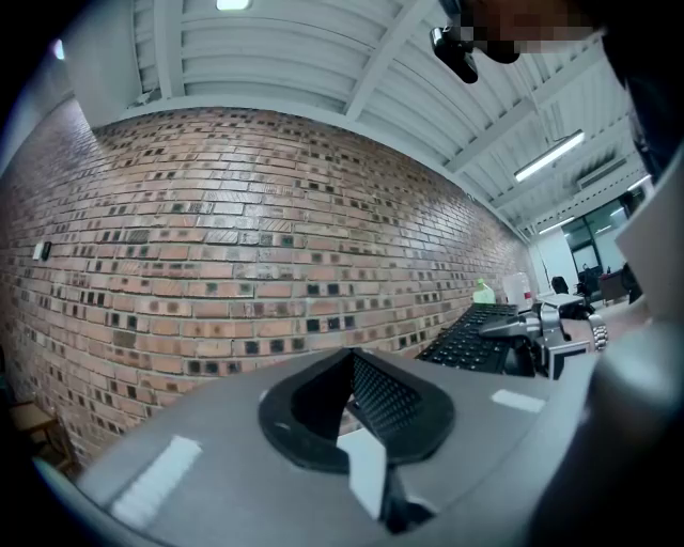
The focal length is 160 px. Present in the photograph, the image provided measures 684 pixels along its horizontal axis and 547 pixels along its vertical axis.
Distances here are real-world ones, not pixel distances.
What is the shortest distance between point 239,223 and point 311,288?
14.00 inches

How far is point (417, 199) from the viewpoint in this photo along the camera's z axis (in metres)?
1.032

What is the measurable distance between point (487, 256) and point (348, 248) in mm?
1621

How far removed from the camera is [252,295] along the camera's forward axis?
0.469m

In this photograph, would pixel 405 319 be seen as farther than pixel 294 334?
Yes

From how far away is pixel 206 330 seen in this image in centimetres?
37.9

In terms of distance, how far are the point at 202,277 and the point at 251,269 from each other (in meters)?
0.165

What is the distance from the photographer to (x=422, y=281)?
2.623 feet

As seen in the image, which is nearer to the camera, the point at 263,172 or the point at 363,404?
the point at 363,404

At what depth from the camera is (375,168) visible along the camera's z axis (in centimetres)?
94.5

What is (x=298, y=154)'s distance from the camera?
72.0 centimetres

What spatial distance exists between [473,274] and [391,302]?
93.8 centimetres

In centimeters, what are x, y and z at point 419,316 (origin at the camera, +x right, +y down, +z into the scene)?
(35.5, 22.5, 72.2)

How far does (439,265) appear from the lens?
35.86 inches

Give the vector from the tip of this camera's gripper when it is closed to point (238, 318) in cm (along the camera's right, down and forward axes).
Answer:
(-33.5, 9.7, 32.1)

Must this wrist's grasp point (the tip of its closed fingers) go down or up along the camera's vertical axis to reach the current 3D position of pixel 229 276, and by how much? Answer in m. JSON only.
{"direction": "up", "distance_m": 0.034}

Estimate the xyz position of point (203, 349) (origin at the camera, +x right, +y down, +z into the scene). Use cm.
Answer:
(-42.2, 23.8, 35.8)

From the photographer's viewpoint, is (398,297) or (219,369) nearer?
(219,369)

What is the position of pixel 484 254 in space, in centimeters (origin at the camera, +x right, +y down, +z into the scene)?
(140.2, -15.5, 133.1)

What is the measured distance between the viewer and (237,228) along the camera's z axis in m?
0.506

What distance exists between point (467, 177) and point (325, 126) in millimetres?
2404

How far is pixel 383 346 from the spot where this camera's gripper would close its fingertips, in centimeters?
56.9

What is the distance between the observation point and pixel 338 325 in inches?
21.85

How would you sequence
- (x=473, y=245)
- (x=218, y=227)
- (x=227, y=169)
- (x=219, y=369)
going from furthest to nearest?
(x=473, y=245) > (x=227, y=169) > (x=218, y=227) > (x=219, y=369)

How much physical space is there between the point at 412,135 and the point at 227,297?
7.123 ft

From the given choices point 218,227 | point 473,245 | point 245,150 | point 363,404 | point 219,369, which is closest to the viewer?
point 363,404

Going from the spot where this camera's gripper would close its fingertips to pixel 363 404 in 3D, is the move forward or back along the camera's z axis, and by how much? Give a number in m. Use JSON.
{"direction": "back", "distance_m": 0.019}
